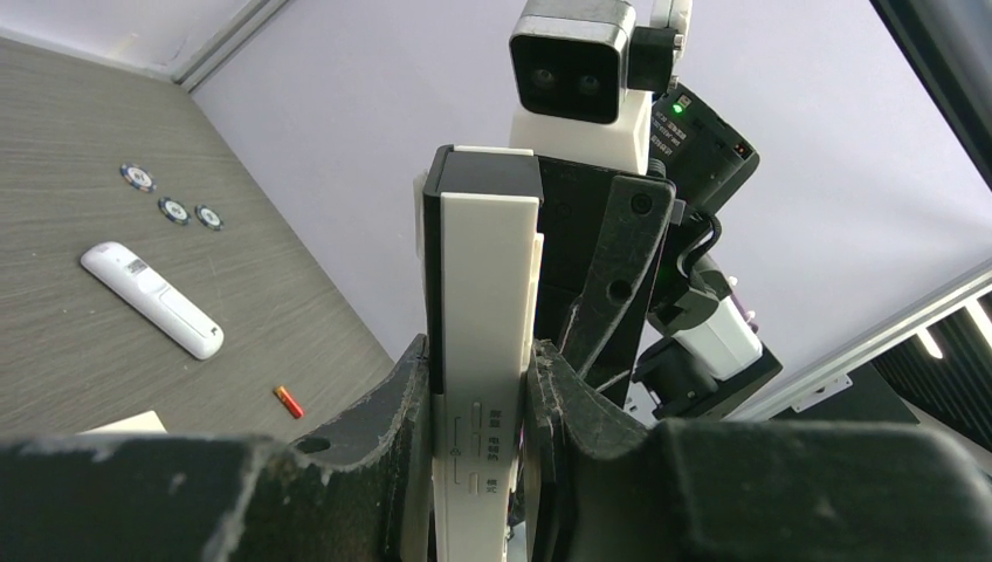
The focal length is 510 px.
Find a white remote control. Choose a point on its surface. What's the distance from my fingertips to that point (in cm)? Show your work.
Where the fingertips would meet: pixel (485, 344), depth ≈ 14.9 cm
White remote control: pixel (111, 262), depth ≈ 46.5 cm
Forward = object depth - fingertip depth = 46.5 - 14.9 = 31.6 cm
Right of the fingertips ≈ -35.4 cm
Down from the fingertips ≈ -3.6 cm
Distance = √(forward² + right² + down²) = √(31.6² + (-35.4)² + (-3.6)²) = 47.6 cm
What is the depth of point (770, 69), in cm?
77.0
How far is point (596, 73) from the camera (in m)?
0.18
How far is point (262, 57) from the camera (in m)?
0.83
